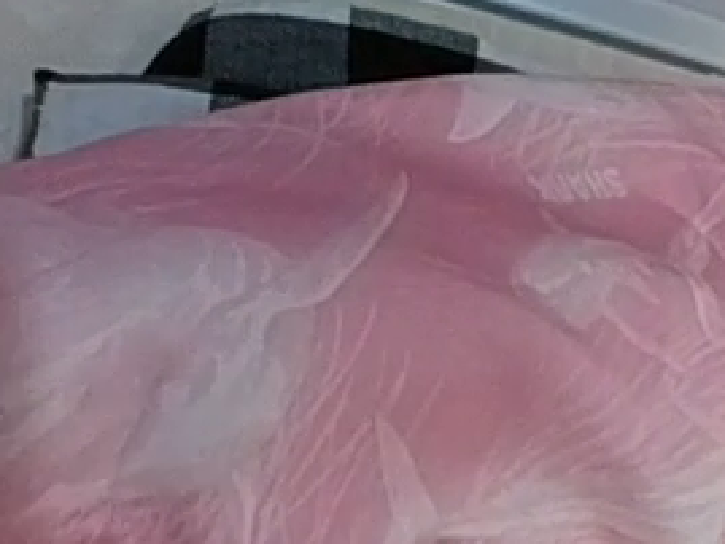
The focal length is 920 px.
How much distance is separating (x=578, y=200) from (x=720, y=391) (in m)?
0.052

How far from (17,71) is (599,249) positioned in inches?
6.41

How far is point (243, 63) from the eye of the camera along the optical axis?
23.6cm

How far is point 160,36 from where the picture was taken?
251 mm

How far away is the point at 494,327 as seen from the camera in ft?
0.557

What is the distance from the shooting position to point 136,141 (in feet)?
0.572

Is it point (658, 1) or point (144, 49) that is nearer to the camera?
point (144, 49)

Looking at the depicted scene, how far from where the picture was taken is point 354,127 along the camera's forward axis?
189mm

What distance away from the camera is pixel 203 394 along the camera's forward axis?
15.1 cm

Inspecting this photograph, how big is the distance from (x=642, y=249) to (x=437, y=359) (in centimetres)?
5.5

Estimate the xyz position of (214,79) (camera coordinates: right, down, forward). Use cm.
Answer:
(-3.9, -4.9, 23.4)

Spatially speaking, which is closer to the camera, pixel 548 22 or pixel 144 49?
pixel 144 49

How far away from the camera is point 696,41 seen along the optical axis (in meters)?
0.309

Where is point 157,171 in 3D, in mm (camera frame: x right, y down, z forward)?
(-38, -18, 168)

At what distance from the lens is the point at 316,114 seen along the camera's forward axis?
18.8cm

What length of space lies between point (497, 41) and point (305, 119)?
0.112 m

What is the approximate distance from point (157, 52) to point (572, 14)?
140mm

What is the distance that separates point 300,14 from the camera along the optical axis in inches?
9.65

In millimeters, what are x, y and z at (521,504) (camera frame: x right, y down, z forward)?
(29, 44, 169)
